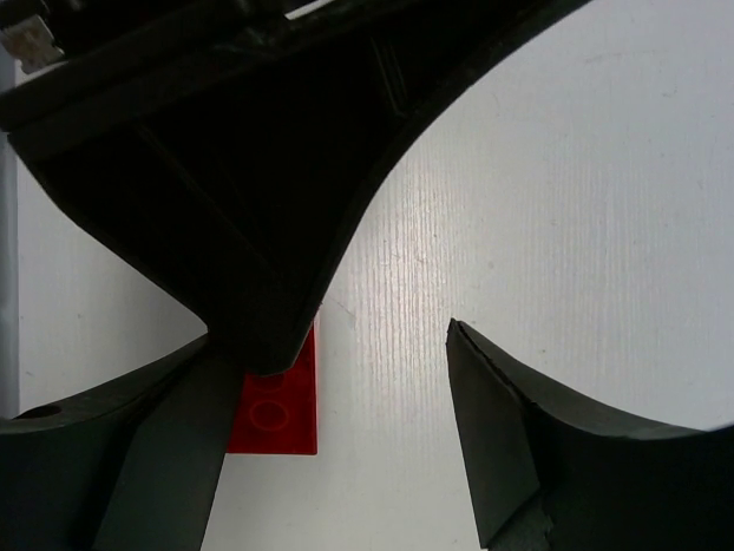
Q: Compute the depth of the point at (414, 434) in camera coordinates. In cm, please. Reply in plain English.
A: The z-distance from the camera to the point at (414, 434) is 31.0 centimeters.
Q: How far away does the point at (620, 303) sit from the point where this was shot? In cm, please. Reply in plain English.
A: Measured from the camera, the point at (620, 303) is 32.8 centimeters away.
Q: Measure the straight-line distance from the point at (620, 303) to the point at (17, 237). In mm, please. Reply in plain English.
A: As the crow flies, the point at (620, 303) to the point at (17, 237) is 404 millimeters.
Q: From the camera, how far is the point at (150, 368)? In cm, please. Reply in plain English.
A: The camera is separated from the point at (150, 368) by 10.1 centimeters.
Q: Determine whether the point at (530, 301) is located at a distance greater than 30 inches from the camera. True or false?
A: false
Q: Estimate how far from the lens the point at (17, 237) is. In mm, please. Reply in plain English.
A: The point at (17, 237) appears at a camera distance of 286 millimeters.
